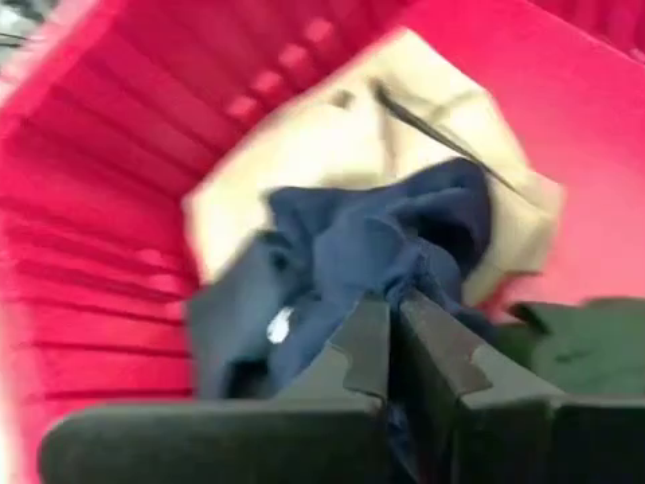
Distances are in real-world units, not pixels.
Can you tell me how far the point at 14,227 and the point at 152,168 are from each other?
0.401ft

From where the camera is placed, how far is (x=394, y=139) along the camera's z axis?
0.346 metres

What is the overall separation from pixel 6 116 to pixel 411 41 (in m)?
0.311

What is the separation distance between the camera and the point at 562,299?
0.298 m

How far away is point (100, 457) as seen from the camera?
0.118ft

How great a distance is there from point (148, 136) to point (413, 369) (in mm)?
342

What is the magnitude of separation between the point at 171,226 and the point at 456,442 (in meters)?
0.379

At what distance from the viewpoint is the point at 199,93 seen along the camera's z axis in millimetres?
362

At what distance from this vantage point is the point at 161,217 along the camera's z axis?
402 mm

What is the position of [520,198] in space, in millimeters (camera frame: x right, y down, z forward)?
(138, -30, 296)

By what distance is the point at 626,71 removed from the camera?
322mm

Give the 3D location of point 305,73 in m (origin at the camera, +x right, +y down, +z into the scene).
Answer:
(-0.015, -0.154, 0.400)

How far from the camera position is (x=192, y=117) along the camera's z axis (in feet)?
1.225

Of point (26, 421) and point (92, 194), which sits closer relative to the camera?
point (26, 421)

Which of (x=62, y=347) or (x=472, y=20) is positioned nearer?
(x=62, y=347)

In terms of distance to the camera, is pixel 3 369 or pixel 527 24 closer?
pixel 3 369

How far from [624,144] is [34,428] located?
406 millimetres

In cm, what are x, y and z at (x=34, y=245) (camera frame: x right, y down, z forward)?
(-18.9, 0.2, 29.2)

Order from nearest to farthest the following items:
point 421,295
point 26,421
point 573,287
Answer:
point 421,295
point 26,421
point 573,287

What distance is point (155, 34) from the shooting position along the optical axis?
1.034 ft

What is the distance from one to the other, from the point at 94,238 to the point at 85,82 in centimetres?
11.2

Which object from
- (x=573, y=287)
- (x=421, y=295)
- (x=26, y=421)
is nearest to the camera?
(x=421, y=295)

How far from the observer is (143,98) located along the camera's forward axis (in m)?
0.342
